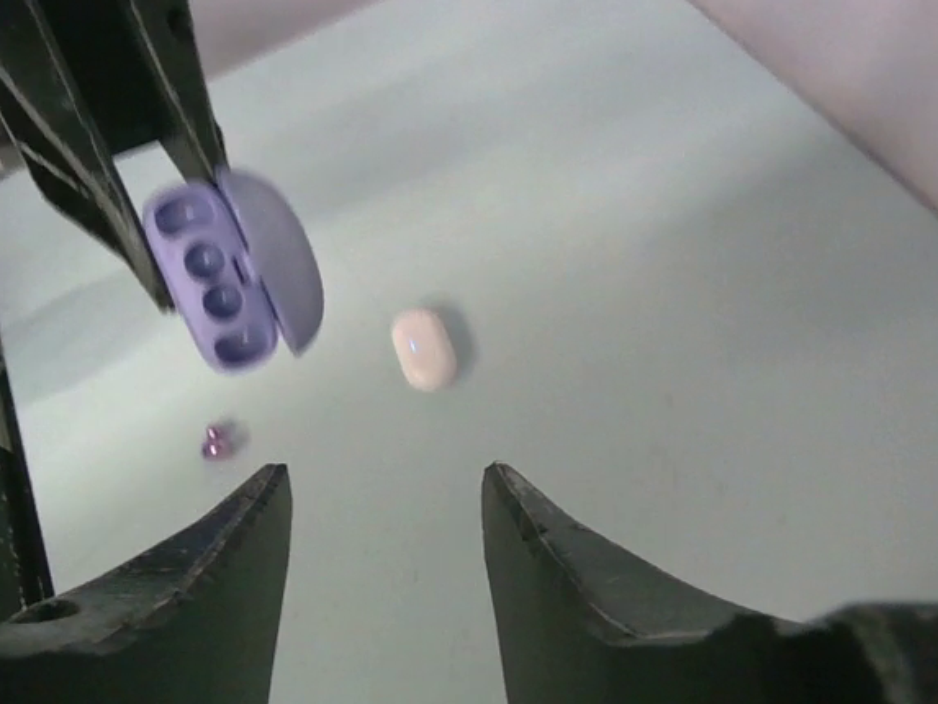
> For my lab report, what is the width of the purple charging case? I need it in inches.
Approx. 1.9 inches.
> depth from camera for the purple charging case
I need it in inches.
Approx. 8.8 inches.
